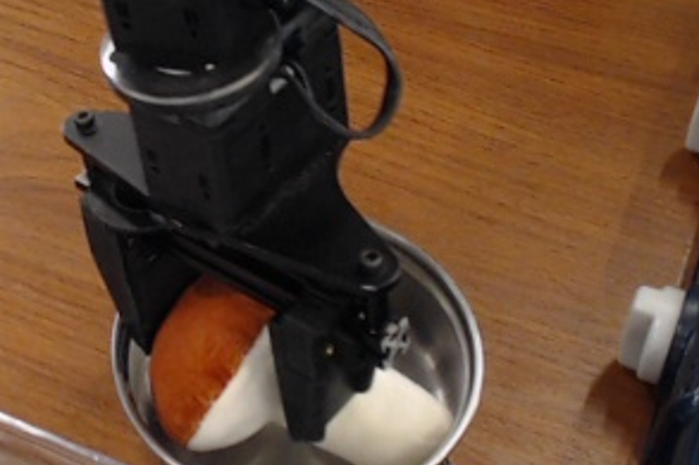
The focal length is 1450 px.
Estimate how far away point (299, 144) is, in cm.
34.2
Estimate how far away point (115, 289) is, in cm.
38.8
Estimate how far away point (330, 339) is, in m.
0.334
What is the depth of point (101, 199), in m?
0.373
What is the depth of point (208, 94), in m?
0.305
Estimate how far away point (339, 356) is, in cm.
34.1
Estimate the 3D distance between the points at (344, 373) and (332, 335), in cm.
3.5
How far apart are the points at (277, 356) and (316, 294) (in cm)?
2.1
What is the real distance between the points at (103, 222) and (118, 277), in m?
0.019
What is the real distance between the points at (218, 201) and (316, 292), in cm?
3.1
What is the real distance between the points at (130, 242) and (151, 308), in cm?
3.0
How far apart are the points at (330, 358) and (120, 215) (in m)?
0.068
